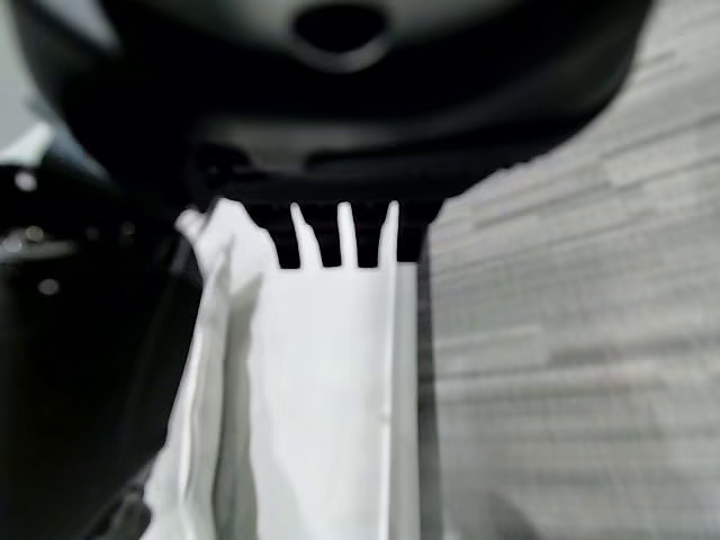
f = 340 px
Range to the spot at pixel (x=145, y=365)? Round it. Write numbers in words.
=> nine centimetres
Work out how far the spot at pixel (x=271, y=186) is from the camera's viewpoint. Round it. Write numbers in words.
=> seven centimetres
dist the spot at pixel (x=271, y=186) to the spot at pixel (x=156, y=363)? Round it. Write numbers in words.
=> six centimetres
